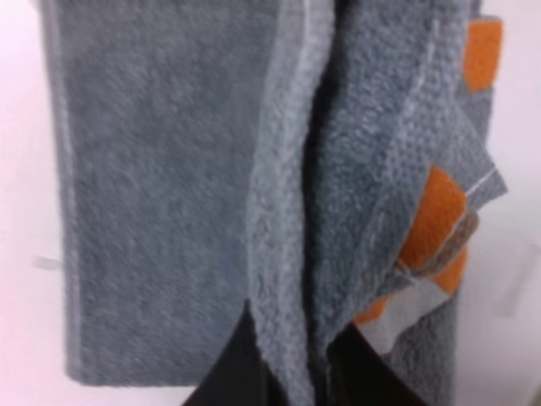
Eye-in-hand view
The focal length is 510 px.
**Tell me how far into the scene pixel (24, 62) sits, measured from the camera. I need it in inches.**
7.3 inches.

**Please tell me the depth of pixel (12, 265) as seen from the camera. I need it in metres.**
0.203 metres.

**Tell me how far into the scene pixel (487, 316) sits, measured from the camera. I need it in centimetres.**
25.1 centimetres.

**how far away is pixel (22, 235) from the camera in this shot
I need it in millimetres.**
200 millimetres.

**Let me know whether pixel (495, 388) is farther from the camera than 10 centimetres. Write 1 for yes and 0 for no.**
1

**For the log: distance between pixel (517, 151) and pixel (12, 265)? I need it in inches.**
8.6 inches.

